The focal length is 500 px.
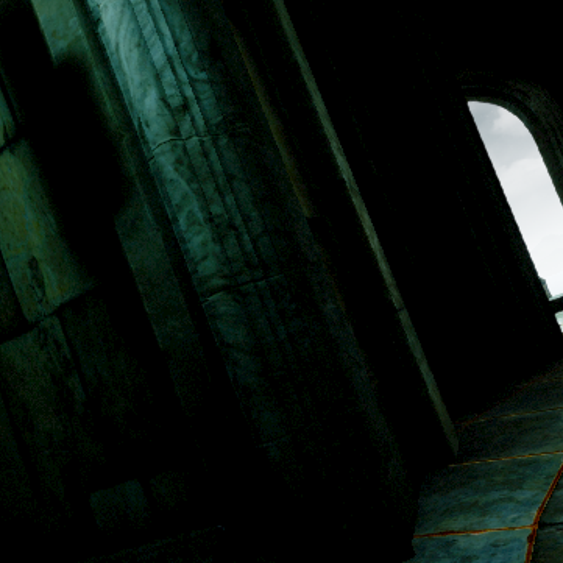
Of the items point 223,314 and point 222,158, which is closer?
point 223,314

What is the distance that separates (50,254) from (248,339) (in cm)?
174

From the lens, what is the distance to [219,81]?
2094 mm

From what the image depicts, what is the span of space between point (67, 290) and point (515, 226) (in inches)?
151

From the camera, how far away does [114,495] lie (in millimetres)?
2811

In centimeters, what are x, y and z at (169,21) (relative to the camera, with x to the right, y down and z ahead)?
(-45, -102, 212)

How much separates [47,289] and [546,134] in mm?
9836

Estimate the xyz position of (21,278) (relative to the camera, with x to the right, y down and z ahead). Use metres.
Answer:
(-1.59, 0.00, 3.07)

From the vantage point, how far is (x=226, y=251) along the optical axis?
191 centimetres

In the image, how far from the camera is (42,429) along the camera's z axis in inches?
118

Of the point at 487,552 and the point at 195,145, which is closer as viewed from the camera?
the point at 487,552

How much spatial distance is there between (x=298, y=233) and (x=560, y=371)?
114 inches

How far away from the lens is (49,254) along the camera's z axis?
2.99m

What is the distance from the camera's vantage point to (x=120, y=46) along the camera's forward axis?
79.6 inches

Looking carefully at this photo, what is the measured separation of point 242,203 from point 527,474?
1.73 meters

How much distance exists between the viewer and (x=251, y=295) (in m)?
1.88

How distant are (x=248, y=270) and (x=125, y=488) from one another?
5.63 feet

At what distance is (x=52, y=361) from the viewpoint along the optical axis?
2.98 m

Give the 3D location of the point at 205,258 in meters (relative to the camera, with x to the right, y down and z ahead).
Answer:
(-0.28, -0.08, 1.88)

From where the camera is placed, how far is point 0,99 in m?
3.13
